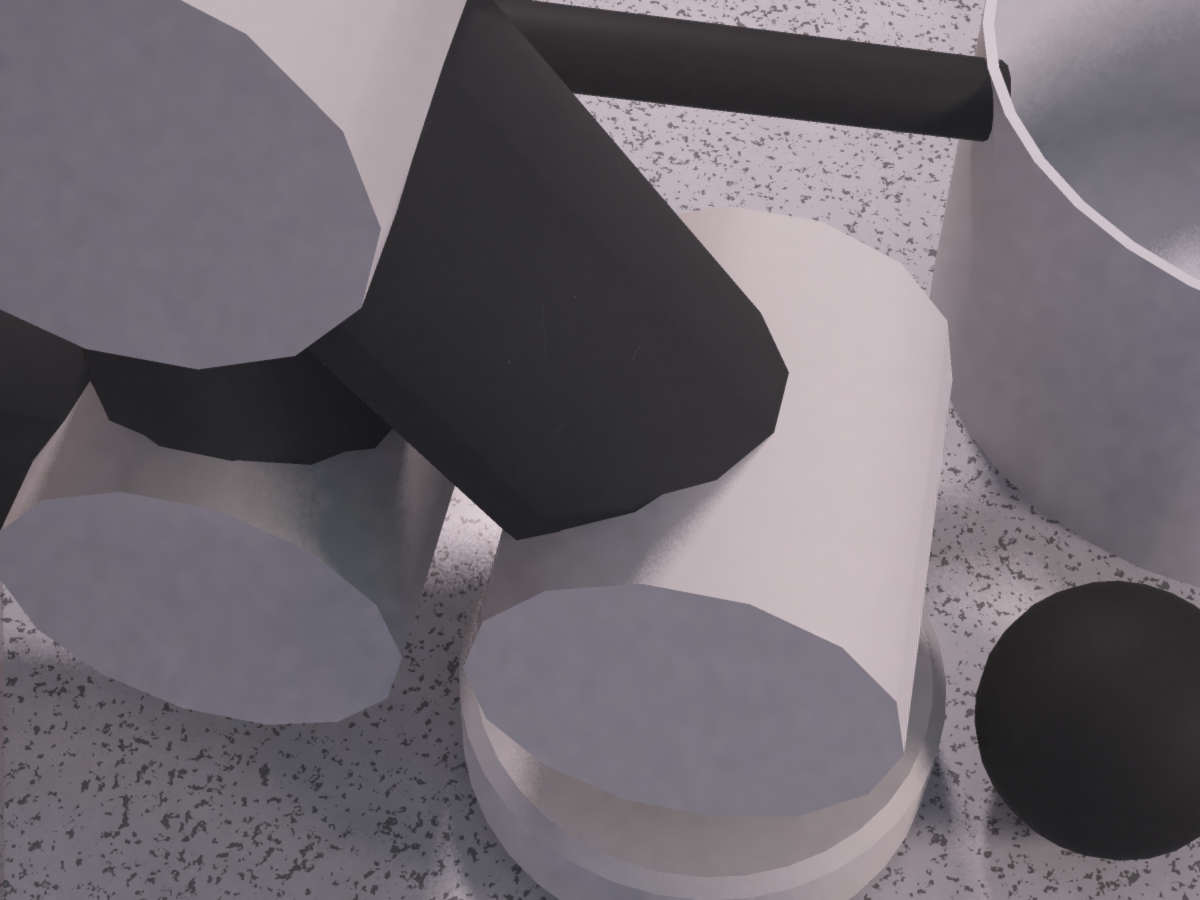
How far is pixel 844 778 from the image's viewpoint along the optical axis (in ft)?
1.411

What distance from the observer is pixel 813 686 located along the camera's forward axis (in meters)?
0.402

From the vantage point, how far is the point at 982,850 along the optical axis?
20.21 inches

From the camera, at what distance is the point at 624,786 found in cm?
45.4

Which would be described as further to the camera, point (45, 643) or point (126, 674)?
point (45, 643)

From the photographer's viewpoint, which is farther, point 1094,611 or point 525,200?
point 1094,611

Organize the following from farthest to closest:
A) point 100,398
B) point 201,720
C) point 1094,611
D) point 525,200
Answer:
point 201,720, point 1094,611, point 100,398, point 525,200

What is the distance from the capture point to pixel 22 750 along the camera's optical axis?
1.723ft

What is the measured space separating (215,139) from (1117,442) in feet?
0.996

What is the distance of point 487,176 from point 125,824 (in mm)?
239

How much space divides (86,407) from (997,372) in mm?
258

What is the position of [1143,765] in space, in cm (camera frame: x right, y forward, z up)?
(12.7, 46.4, -7.4)

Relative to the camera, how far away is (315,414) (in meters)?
0.414

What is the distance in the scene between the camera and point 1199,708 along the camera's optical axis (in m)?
0.465

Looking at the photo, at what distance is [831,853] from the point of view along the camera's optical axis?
475 mm

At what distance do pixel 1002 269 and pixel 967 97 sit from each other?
0.049 meters

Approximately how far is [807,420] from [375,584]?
10.0cm

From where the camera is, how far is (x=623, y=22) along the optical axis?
1.646ft

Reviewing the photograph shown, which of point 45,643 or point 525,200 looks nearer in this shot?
point 525,200

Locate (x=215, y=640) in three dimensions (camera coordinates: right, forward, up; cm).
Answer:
(-8.9, 45.8, -4.4)

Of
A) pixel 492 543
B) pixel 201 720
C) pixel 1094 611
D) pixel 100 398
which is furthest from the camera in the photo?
pixel 492 543

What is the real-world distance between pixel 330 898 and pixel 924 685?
0.159 metres

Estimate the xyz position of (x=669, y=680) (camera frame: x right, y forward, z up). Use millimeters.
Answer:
(14, 412, -48)
